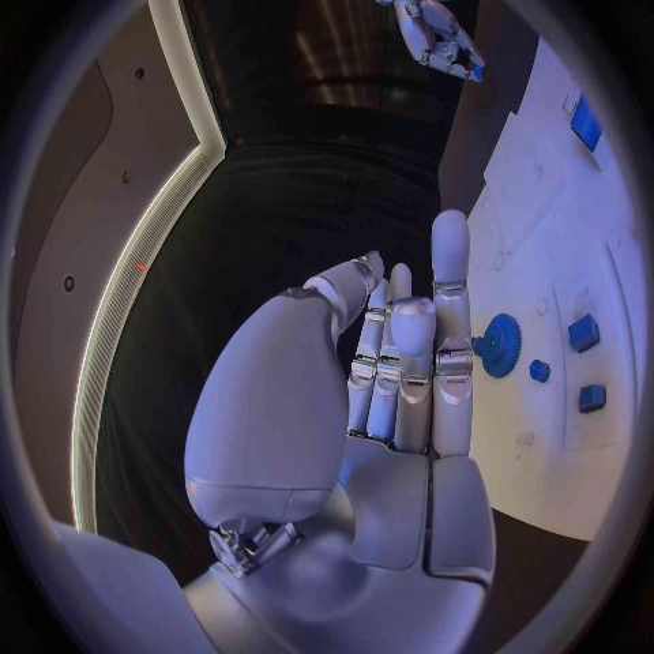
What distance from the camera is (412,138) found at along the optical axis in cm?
80.6

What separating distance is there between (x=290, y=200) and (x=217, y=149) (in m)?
0.804

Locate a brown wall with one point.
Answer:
[82, 164]

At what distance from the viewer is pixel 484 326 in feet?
0.720

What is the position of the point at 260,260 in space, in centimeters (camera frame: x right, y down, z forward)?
(-30.1, -23.7, 76.2)

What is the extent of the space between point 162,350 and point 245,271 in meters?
0.537

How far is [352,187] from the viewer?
0.836 m

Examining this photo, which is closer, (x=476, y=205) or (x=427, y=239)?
(x=476, y=205)

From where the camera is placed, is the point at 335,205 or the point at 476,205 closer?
the point at 476,205

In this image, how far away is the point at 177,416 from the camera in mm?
618

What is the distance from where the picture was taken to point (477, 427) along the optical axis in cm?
19.1

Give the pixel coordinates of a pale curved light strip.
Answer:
(142, 260)

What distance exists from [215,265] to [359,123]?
1.026 m

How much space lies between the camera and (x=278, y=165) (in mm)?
919

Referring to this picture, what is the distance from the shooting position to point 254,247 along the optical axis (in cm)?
78.2

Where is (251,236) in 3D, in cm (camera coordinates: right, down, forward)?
(-37.3, -35.2, 80.0)

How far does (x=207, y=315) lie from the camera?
0.720 meters

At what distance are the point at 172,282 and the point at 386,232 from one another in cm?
110.9

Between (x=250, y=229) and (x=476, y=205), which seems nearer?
(x=476, y=205)
